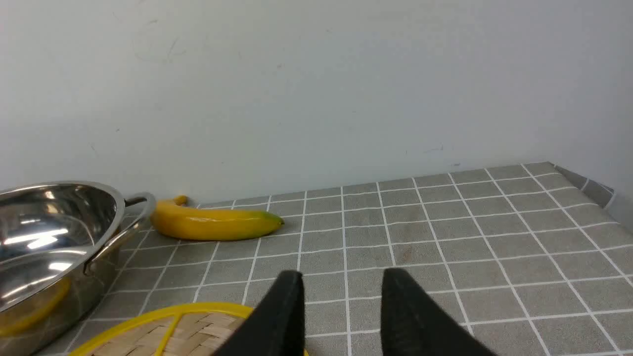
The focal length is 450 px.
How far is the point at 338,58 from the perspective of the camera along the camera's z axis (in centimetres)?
52.7

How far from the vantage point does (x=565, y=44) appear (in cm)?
52.3

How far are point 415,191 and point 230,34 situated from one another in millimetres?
288

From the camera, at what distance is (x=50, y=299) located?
0.358 metres

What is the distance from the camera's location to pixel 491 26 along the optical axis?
0.513 meters

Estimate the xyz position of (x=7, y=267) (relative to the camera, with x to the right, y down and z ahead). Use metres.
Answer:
(-0.360, 0.092, 0.508)

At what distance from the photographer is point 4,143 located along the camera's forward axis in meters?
0.570

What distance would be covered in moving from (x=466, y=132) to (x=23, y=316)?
0.498 metres

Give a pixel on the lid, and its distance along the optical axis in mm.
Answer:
(149, 336), 356 mm

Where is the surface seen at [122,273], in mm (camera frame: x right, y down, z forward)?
(-212, 91, 469)

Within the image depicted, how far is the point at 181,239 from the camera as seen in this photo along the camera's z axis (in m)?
0.518

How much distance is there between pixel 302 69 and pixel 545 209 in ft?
1.029

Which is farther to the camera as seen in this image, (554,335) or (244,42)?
(244,42)

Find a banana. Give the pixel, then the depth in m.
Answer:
(212, 224), 0.491 m

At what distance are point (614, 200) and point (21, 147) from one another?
0.784 m

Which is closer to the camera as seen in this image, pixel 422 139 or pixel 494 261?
pixel 494 261

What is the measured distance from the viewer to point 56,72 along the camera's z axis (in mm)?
531

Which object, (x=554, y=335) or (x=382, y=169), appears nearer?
(x=554, y=335)

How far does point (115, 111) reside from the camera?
55.4 centimetres
